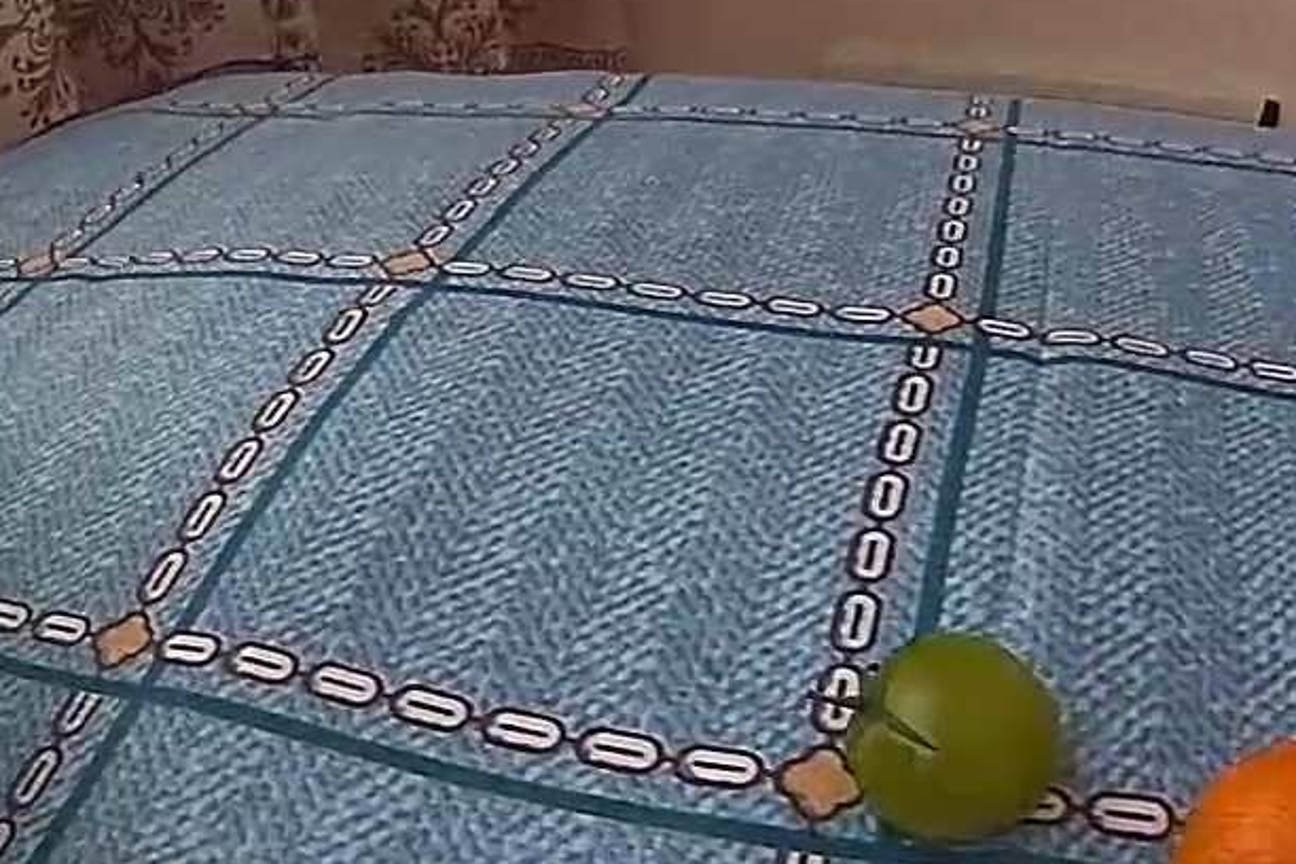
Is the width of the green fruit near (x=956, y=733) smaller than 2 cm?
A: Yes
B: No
B: No
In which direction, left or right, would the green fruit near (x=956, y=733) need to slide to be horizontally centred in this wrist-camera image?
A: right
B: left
B: left
